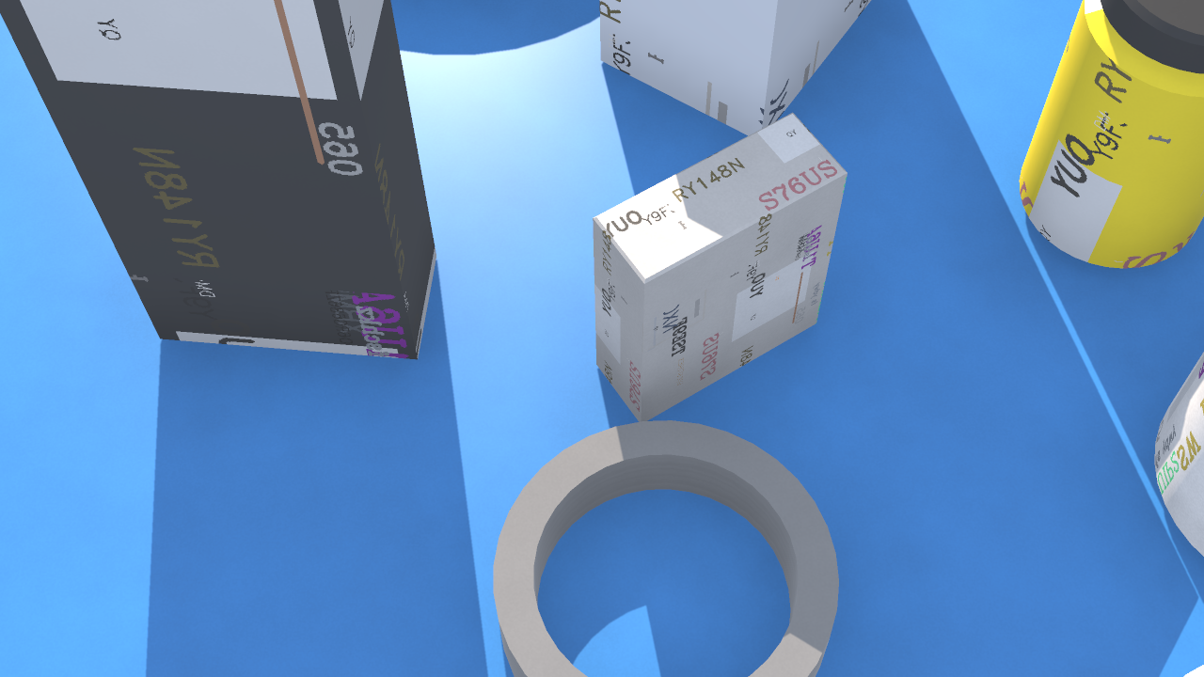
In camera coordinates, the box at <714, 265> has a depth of 17.5 inches.
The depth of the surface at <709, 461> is 18.3 inches.
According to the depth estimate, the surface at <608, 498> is 19.1 inches from the camera.
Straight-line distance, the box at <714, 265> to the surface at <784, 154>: 1.5 inches.
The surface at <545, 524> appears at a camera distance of 17.9 inches.
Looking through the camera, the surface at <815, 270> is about 19.1 inches away.
